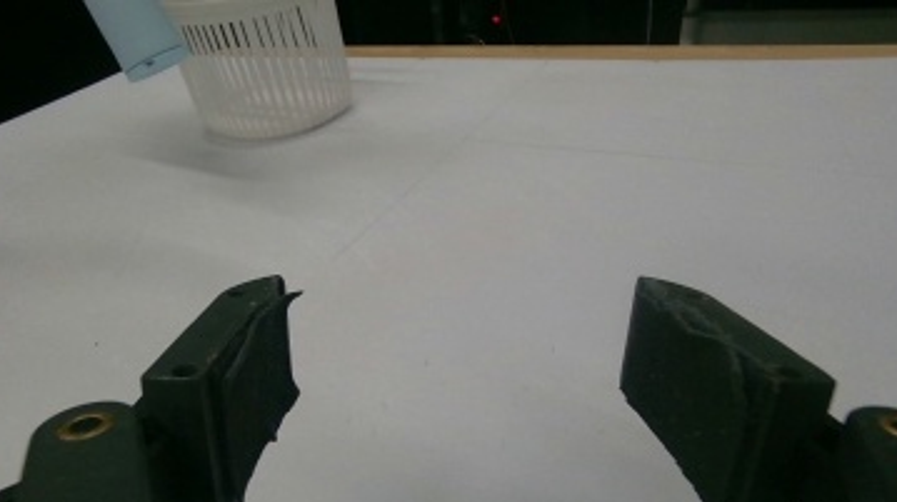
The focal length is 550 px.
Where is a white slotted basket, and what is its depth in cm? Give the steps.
Position in the image: (261, 68)
Edges: (181, 69), (348, 69)
Size in pixels = 348 - 181 = 167 px
Actual size ≈ 11.9 cm
Distance from the camera = focal length × actual size / size in pixels = 550 × 11.9 / 167 = 39.2 cm
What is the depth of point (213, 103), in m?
0.386
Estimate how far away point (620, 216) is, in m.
0.250
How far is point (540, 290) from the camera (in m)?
0.219
